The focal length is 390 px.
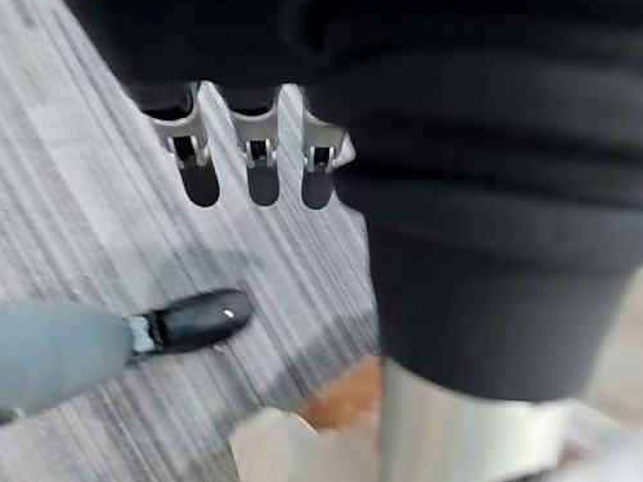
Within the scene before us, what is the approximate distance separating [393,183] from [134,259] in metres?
0.489

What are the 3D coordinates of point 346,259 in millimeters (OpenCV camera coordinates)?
(34, 26, 540)

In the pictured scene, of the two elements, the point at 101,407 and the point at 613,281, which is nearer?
the point at 613,281

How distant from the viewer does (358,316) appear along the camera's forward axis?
21.12 inches

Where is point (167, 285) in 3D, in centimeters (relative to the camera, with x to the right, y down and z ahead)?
(-19.8, 5.8, 49.3)

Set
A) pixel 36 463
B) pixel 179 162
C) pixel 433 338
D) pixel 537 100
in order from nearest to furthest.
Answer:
pixel 537 100
pixel 433 338
pixel 179 162
pixel 36 463

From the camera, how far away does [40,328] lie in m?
0.201

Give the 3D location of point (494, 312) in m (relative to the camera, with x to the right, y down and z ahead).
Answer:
(0.029, 0.012, 0.068)

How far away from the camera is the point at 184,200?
50.5 cm

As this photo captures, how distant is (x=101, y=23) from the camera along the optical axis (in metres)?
0.070

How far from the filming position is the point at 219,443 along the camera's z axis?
492 mm

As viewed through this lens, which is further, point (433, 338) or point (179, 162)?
point (179, 162)

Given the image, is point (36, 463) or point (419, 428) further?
point (36, 463)

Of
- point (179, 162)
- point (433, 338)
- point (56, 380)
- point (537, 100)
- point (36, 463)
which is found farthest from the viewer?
point (36, 463)

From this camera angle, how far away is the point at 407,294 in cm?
7.5

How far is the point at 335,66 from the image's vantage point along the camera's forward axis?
67 millimetres

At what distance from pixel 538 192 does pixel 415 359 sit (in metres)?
0.038

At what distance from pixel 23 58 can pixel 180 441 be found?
52.7 centimetres

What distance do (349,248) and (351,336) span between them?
0.120 metres

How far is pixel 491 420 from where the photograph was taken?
0.244ft

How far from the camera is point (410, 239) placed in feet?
0.230

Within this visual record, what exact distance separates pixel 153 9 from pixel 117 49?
0.047ft

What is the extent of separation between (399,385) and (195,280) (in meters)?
0.455
